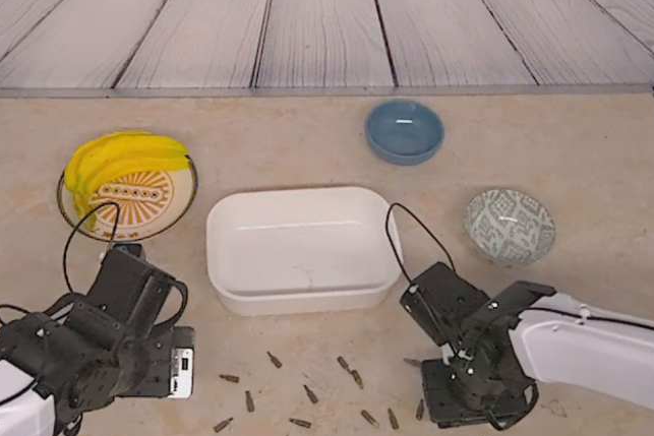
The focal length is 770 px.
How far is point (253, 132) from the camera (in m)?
1.19
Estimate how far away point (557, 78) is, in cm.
126.5
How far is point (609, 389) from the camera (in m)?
0.57
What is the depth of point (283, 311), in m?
0.97
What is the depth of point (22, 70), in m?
1.24
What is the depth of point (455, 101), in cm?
122.6
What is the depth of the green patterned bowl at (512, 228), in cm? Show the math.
True span ≈ 11.7 cm
Opposite edges: (466, 228), (557, 228)
Span in pixels = 557 - 466 = 91 px
Depth = focal length · true span / span in pixels = 770 · 11.7 / 91 = 99.0 cm
